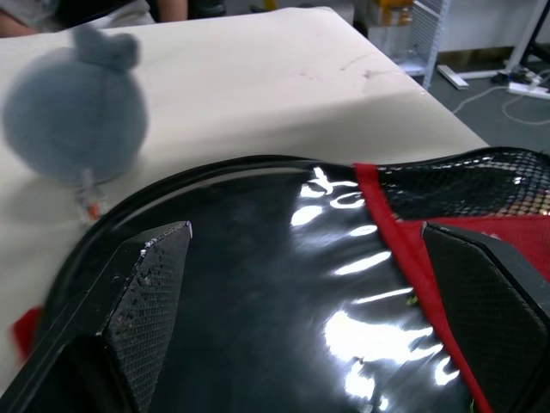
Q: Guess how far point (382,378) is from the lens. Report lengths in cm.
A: 12.9 cm
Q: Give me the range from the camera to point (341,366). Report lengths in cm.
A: 13.3 cm
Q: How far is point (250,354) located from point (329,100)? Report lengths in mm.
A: 222 mm
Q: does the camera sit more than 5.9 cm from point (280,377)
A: yes
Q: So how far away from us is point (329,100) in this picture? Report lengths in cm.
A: 28.8 cm
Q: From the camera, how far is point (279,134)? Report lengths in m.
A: 0.247 m
